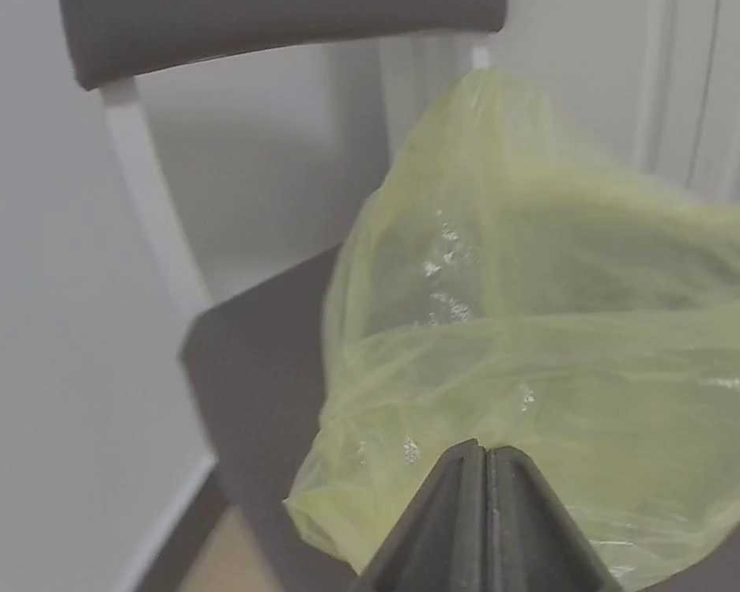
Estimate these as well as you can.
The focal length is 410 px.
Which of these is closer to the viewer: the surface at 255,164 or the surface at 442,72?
The surface at 442,72.

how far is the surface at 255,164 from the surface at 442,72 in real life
0.314 m.

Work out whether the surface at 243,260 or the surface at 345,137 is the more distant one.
The surface at 345,137.

